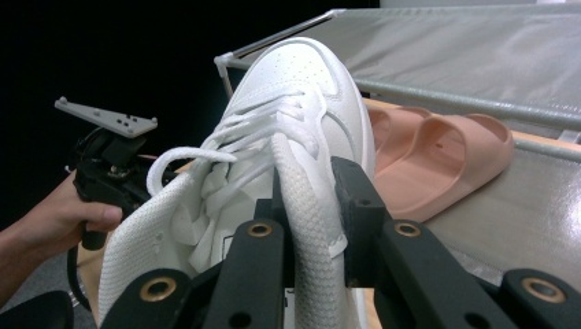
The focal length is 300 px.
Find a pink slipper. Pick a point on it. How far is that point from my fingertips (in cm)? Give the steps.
Where the fingertips would meet: at (313, 181), depth ≈ 11.2 cm
Pink slipper: at (439, 177), depth ≈ 37.6 cm
Ahead = object depth − fingertip depth = 37.6 − 11.2 = 26.4 cm
Right of the fingertips ≈ 18.0 cm
Down from the fingertips ≈ 1.1 cm
Distance = √(ahead² + right² + down²) = √(26.4² + 18.0² + 1.1²) = 32.0 cm
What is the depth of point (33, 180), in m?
0.95
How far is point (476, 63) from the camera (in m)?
0.27
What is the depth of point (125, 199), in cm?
29.6
